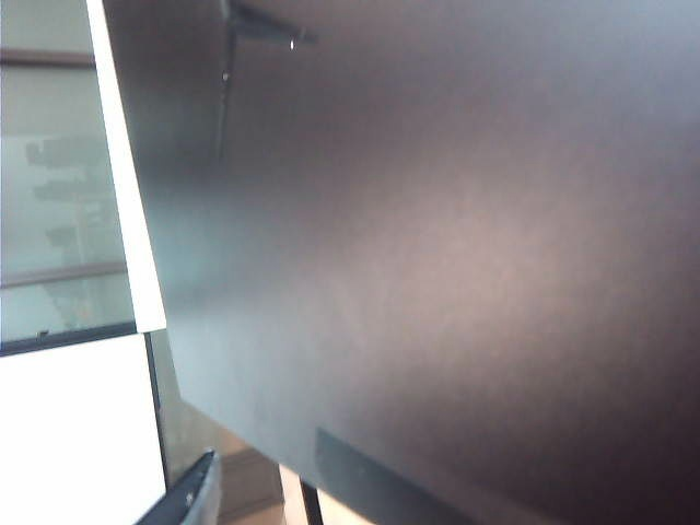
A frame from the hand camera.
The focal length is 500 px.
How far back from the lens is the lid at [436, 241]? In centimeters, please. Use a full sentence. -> From where the picture was taken, the lid at [436, 241] is about 5.8 cm away.
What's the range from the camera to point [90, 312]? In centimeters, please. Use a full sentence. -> Point [90, 312] sits 220.3 cm from the camera.
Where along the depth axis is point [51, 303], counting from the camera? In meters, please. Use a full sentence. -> Point [51, 303] appears at a camera distance of 2.141 m.
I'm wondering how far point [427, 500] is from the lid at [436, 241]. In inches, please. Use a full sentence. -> In the real scene, the lid at [436, 241] and point [427, 500] are separated by 1.4 in, point to point.
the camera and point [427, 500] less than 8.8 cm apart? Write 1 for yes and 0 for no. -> 1
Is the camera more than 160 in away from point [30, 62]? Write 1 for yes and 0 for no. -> 0
